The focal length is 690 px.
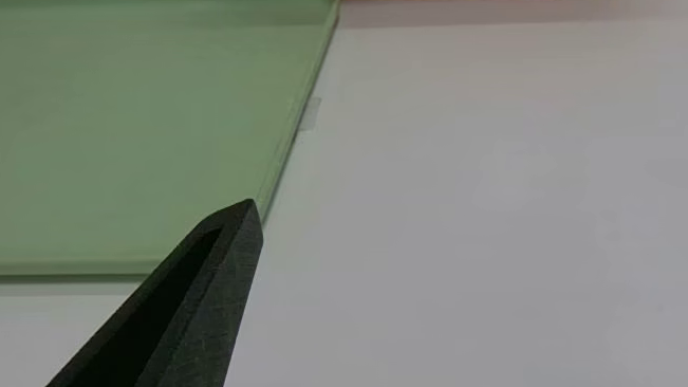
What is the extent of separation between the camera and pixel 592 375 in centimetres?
21.1

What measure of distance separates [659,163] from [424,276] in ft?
0.410

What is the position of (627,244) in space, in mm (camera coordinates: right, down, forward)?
(111, 20, 255)

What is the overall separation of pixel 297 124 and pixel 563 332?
0.181 m

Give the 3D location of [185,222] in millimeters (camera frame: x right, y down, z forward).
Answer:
(-66, 13, 307)

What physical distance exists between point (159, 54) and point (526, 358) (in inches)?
12.07

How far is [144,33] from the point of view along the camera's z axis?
465mm

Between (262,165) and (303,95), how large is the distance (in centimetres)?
5.7

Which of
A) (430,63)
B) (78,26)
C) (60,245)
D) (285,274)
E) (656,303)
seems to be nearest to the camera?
(656,303)

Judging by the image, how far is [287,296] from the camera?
26.3 centimetres

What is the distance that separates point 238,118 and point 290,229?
0.317 ft

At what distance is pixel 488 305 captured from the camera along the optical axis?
0.243 meters

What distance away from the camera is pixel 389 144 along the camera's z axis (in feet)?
1.097

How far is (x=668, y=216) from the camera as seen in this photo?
26.5cm

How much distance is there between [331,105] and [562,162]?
128 millimetres

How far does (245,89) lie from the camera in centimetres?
39.3

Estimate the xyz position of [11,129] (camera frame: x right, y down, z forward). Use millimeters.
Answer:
(-168, -31, 389)

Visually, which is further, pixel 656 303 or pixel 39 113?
pixel 39 113

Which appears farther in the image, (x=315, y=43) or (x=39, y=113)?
(x=315, y=43)

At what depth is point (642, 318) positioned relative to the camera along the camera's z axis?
0.740 ft

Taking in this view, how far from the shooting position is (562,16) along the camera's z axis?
42.3cm

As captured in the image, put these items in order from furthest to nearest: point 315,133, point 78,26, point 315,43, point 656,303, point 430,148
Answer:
point 78,26 → point 315,43 → point 315,133 → point 430,148 → point 656,303
